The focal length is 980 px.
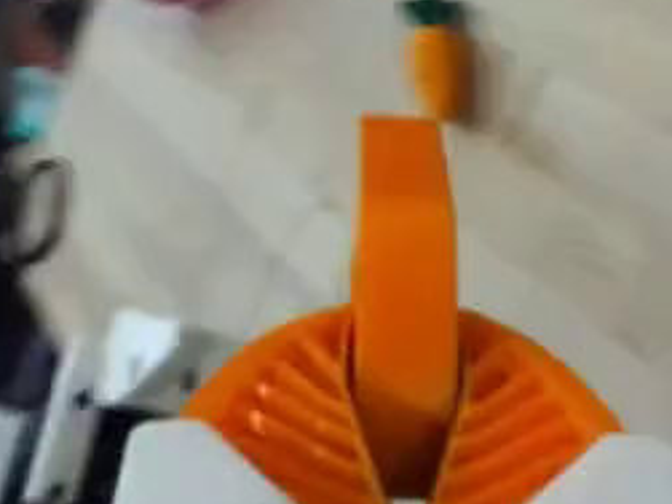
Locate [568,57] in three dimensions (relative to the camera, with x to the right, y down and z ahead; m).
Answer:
(0.116, -0.097, 0.486)

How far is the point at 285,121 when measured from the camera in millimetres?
664

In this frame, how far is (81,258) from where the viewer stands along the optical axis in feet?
2.83

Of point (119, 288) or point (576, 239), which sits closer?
point (576, 239)

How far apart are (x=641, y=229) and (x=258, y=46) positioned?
1.207 ft

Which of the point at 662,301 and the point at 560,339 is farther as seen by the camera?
the point at 560,339

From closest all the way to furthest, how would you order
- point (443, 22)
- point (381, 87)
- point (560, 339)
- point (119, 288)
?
point (560, 339) → point (443, 22) → point (381, 87) → point (119, 288)

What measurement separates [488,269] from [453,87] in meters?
0.10

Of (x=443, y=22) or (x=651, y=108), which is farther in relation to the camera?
(x=443, y=22)

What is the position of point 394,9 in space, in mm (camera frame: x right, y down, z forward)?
(36, -148, 602)

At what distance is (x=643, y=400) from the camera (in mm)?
408

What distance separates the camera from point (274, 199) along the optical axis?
656 mm

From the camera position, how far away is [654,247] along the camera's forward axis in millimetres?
422

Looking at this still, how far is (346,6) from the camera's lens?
643 mm

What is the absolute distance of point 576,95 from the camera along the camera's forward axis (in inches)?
18.71

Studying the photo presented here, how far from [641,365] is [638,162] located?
0.09 metres

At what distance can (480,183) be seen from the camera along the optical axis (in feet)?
1.68

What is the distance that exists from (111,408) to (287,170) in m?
0.26

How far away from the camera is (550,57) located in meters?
0.49

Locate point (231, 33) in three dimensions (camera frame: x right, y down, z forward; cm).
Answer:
(-7.8, -16.5, 74.8)

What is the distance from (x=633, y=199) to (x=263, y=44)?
0.35 metres

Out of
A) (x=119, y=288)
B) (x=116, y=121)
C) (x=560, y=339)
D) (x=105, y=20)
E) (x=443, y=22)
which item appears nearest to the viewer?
(x=560, y=339)

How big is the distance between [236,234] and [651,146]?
32.6 cm
